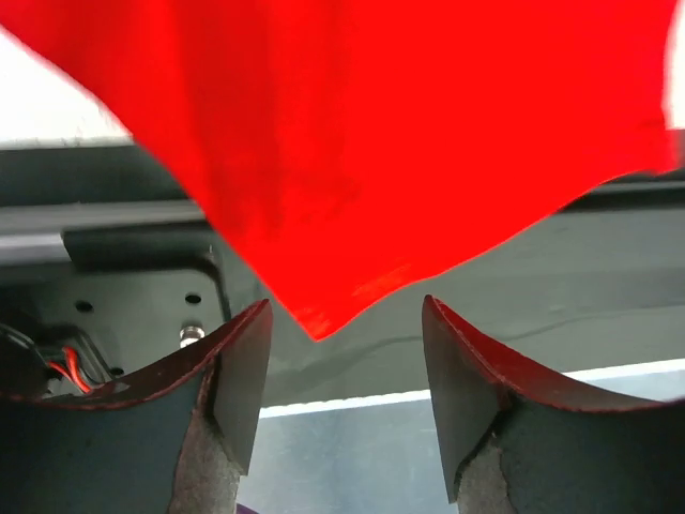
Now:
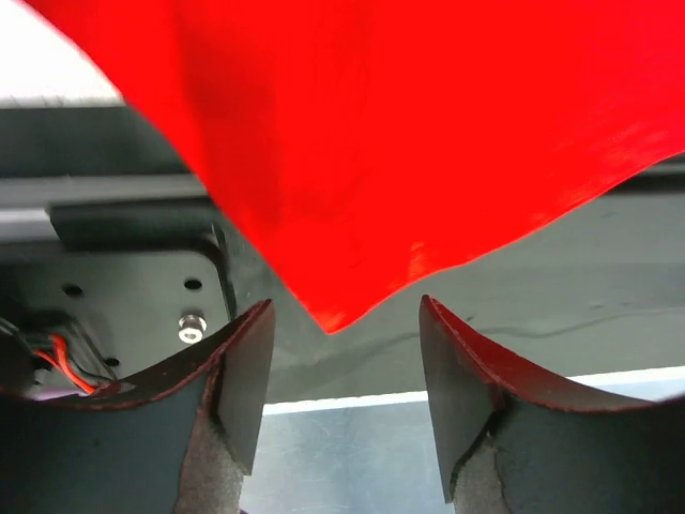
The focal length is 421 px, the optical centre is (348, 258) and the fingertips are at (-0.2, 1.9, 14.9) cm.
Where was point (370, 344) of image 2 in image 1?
[355, 349]
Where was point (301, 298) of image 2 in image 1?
[290, 308]
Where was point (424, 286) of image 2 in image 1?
[408, 293]
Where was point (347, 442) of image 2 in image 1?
[335, 444]
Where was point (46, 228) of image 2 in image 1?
[60, 251]
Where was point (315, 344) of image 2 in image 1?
[303, 350]
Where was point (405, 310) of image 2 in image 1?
[386, 317]
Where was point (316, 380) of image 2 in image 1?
[304, 384]
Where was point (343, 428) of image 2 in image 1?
[330, 430]
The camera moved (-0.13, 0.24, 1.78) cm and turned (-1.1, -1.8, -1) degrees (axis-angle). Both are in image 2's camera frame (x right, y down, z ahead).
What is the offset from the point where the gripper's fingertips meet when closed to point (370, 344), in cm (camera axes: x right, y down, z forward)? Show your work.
In image 1: (355, 349)
Lens distortion: small
With the camera's turn undone = (355, 349) rotated by (1.1, 1.8, 1) degrees = (367, 341)
Disparity in x = 367 - 370 = -3 px, too small to triangulate
Estimated depth ≈ 19.0 cm
Right of the camera = (x - centre x) · depth / focal length = (370 - 348) · 19.0 / 421 = 1.0 cm
Down from the camera = (y - centre y) · depth / focal length = (344 - 258) · 19.0 / 421 = 3.9 cm
Offset = (right, down, depth) - fingertips = (1.0, 3.9, 19.0) - (-0.2, 1.9, 14.9) = (1.2, 2.0, 4.1) cm
Is that point where the fingertips would close? no
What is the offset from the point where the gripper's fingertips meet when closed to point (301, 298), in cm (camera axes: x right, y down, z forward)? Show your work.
In image 1: (290, 308)
Lens distortion: small
With the camera's turn undone = (290, 308) rotated by (1.1, 1.8, 1) degrees = (303, 299)
Disparity in x = 303 - 301 = 2 px, too small to triangulate
Estimated depth ≈ 16.3 cm
Right of the camera = (x - centre x) · depth / focal length = (301 - 348) · 16.3 / 421 = -1.8 cm
Down from the camera = (y - centre y) · depth / focal length = (298 - 258) · 16.3 / 421 = 1.5 cm
Offset = (right, down, depth) - fingertips = (-1.8, 1.5, 16.3) - (-0.2, 1.9, 14.9) = (-1.6, -0.4, 1.4) cm
Is that point where the fingertips would close? maybe
